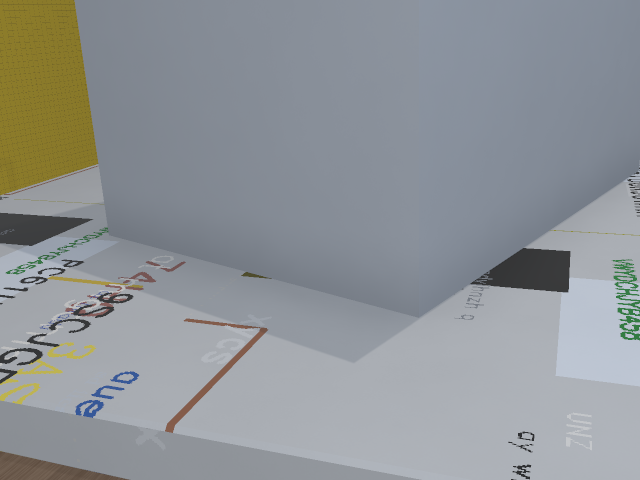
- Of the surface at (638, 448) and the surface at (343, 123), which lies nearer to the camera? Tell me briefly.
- It looks like the surface at (638, 448) is nearer.
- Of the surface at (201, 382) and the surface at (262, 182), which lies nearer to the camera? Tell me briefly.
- It looks like the surface at (201, 382) is nearer.
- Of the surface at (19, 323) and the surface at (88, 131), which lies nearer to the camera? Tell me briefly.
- It looks like the surface at (19, 323) is nearer.
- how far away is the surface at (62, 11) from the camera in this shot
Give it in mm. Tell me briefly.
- The camera is 2711 millimeters from the surface at (62, 11).
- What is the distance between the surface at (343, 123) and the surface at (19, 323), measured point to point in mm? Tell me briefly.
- Looks like 195 millimeters.
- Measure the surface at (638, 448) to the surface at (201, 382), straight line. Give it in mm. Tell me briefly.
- That's roughly 166 millimeters.
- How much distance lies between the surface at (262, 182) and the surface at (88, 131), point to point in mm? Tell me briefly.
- Estimated: 2728 millimeters.
